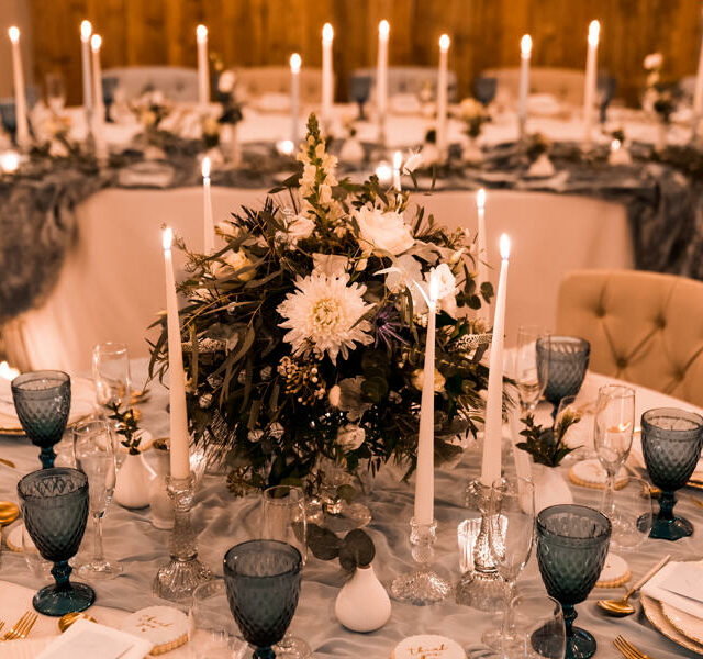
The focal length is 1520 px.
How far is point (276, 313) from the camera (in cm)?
175.8
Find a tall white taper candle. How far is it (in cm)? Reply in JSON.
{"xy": [176, 372], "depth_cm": 167.4}
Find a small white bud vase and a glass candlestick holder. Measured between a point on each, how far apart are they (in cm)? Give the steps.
Small white bud vase: at (363, 602), depth ≈ 162.7 cm
Glass candlestick holder: at (484, 562), depth ≈ 170.9 cm
Offset across the image ≈ 14.1 cm
Depth offset = 170.9 - 162.7 = 8.2 cm
Total distance = √(offset across the image² + depth offset²) = √(14.1² + 8.2²) = 16.3 cm
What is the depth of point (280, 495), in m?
1.676
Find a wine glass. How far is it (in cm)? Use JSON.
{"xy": [511, 543], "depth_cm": 159.7}
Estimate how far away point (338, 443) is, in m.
1.718
